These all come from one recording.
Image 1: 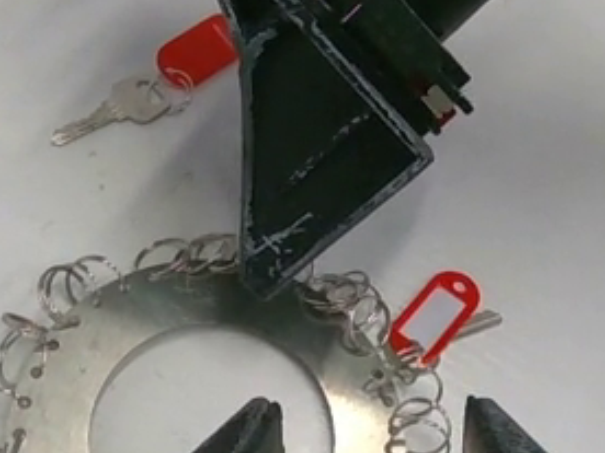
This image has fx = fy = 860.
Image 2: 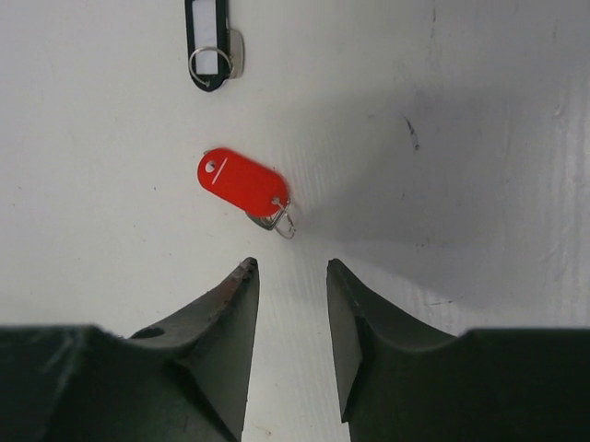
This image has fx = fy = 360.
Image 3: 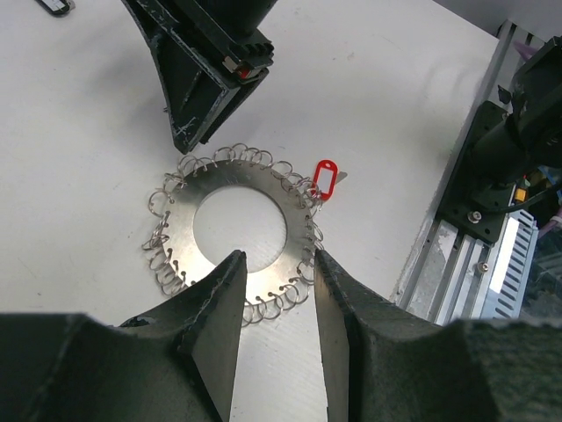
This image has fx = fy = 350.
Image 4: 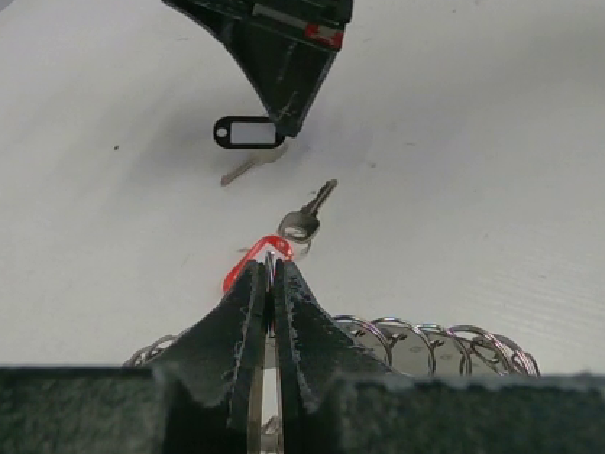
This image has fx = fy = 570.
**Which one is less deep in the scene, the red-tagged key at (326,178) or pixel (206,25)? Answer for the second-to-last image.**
pixel (206,25)

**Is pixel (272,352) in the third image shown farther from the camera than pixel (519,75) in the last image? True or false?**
False

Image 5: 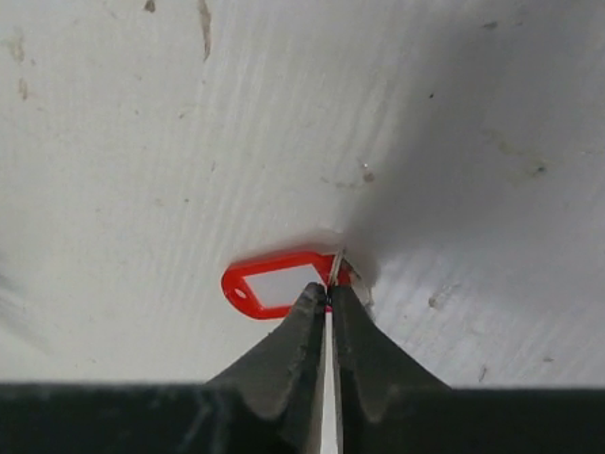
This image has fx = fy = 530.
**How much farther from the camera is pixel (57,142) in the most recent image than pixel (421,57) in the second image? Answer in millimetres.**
58

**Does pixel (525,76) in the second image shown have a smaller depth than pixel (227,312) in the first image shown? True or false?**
True

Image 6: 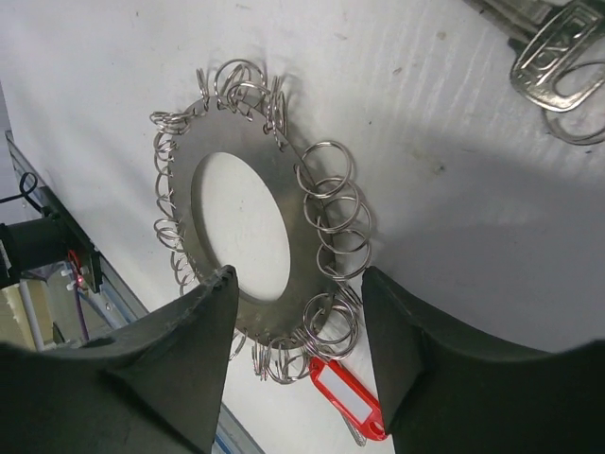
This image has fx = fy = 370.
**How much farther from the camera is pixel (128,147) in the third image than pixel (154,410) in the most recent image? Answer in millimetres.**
262

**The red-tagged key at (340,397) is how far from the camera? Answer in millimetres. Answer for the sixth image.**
181

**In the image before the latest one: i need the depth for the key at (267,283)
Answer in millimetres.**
173

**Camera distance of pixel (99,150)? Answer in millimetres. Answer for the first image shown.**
370

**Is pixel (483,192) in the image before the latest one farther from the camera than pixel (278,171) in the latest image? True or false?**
False

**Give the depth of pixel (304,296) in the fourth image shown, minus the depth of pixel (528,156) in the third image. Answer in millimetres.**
-219

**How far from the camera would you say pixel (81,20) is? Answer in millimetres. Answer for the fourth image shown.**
577

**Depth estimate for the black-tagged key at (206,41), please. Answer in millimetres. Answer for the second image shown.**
155

